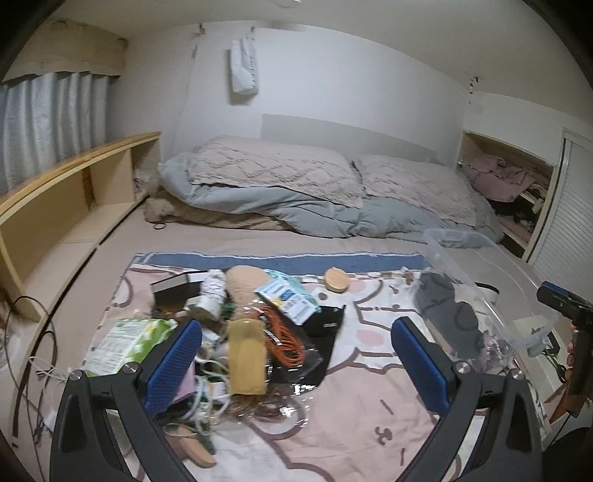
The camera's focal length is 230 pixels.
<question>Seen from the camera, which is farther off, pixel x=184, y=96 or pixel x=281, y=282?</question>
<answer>Pixel x=184, y=96</answer>
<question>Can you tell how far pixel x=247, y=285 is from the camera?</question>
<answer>Roughly 395 millimeters</answer>
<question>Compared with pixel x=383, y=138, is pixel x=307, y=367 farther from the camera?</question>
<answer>Nope</answer>
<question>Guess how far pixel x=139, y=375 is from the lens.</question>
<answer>Roughly 61 millimeters</answer>
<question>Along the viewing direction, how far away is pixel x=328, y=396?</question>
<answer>Roughly 335 millimeters</answer>
